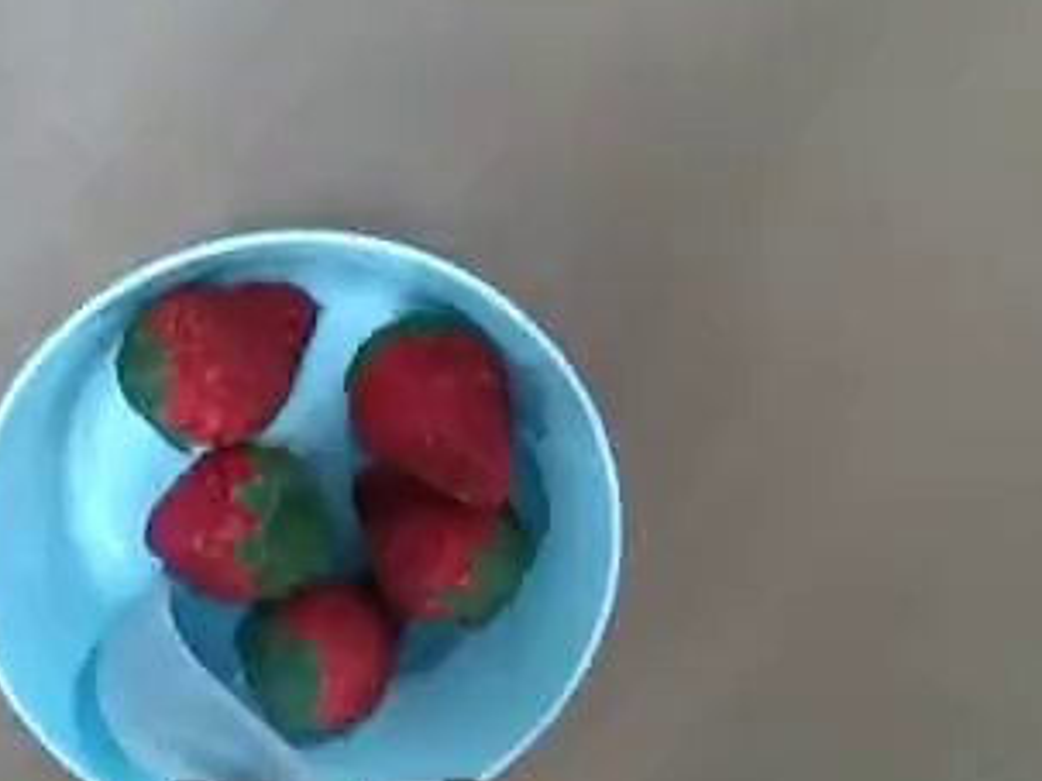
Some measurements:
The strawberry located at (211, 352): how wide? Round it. 3 cm
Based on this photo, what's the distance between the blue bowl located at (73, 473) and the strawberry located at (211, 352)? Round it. 4 cm
